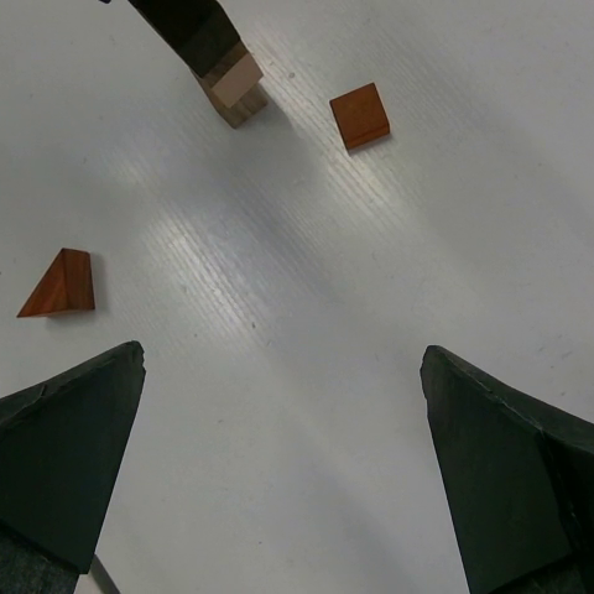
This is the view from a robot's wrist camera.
The real width of the small reddish-brown block at (360, 116) is roughly three centimetres.
Along the camera's viewing axis, the small reddish-brown block at (360, 116) is thirty centimetres out.
